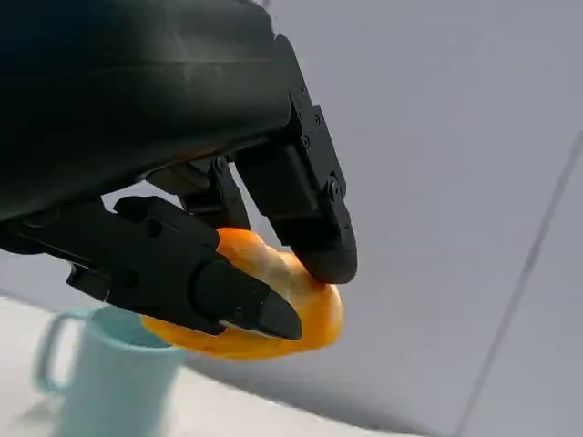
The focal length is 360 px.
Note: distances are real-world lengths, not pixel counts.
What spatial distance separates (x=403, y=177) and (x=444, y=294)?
14.0 cm

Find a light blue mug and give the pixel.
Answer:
[115, 379]

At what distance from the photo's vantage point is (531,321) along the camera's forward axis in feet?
1.293

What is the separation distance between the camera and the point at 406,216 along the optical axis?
1.303 feet

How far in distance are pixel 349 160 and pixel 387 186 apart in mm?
51

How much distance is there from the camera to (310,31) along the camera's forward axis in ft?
1.308

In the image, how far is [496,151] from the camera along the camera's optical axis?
1.252ft

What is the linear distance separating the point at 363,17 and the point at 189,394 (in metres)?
0.445

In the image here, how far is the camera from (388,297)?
0.410 m

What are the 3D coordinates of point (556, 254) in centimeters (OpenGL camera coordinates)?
(28.5, -3.8, -39.0)

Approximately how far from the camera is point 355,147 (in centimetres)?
40.2

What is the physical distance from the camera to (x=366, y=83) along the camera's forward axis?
1.305 feet

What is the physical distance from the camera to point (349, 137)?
0.403 meters

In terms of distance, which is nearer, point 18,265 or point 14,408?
point 14,408

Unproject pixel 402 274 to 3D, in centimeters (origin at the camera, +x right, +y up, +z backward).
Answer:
(11.9, -6.2, -40.5)

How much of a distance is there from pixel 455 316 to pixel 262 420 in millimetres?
236

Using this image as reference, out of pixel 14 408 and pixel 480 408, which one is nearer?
pixel 14 408

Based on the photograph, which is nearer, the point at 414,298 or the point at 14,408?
the point at 14,408
